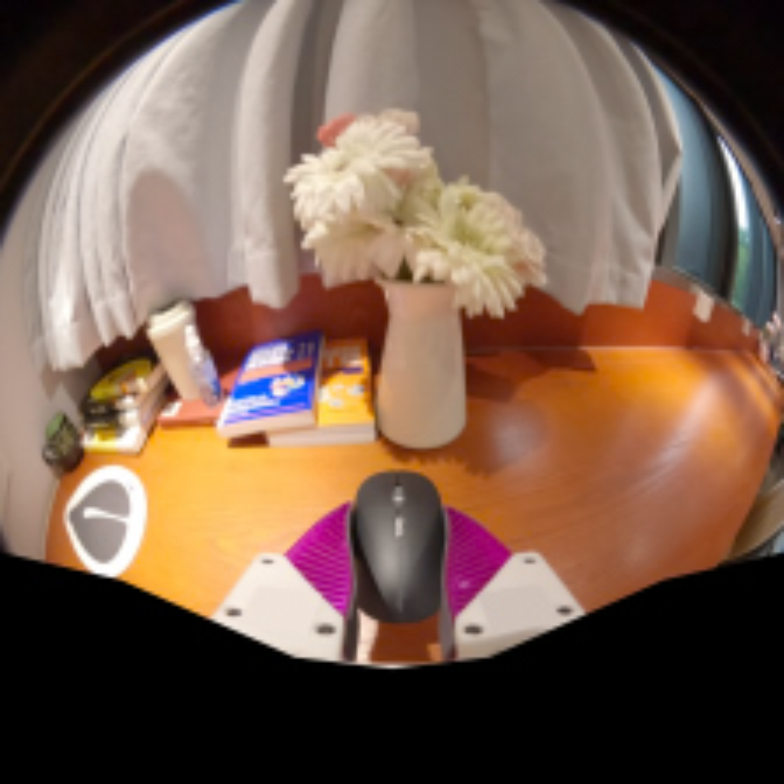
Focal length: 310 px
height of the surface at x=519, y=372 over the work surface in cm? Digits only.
0.0
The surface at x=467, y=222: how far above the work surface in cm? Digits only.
28.1
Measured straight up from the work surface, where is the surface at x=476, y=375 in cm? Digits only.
0.0
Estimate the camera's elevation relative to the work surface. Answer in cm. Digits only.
31.1
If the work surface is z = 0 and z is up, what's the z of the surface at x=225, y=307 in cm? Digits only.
13.3
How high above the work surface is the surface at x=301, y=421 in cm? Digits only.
4.8
